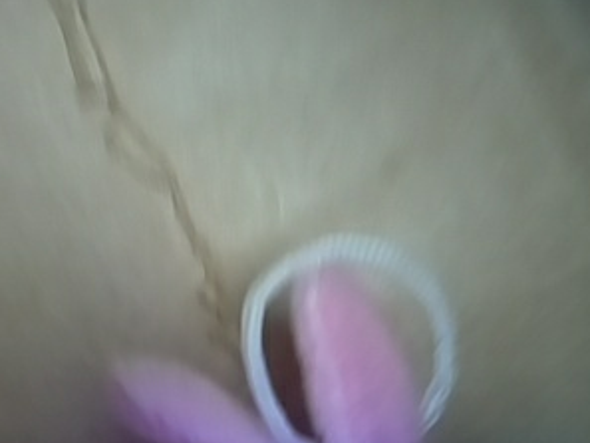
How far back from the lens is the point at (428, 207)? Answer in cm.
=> Around 11.5 centimeters
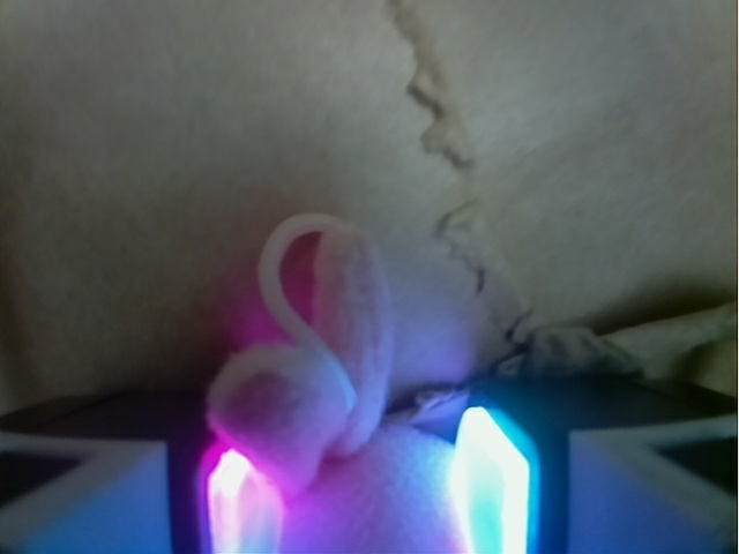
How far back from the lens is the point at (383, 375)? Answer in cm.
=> Around 6.1 centimeters
